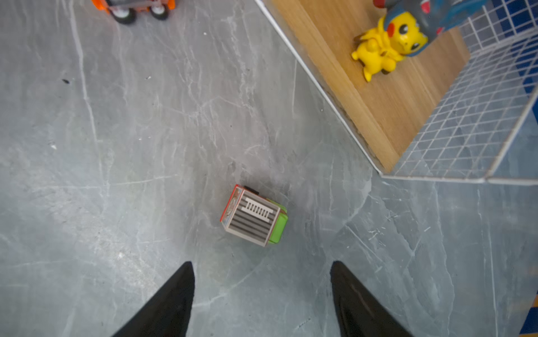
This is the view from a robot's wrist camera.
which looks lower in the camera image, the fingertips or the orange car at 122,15 In the camera image, the fingertips appear lower than the orange car at 122,15.
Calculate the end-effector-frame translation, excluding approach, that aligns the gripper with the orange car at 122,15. Adjust 0.089 m to the left and 0.112 m up.
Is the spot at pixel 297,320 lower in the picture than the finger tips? Yes.
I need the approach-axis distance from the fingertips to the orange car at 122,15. Something like 0.089 m.
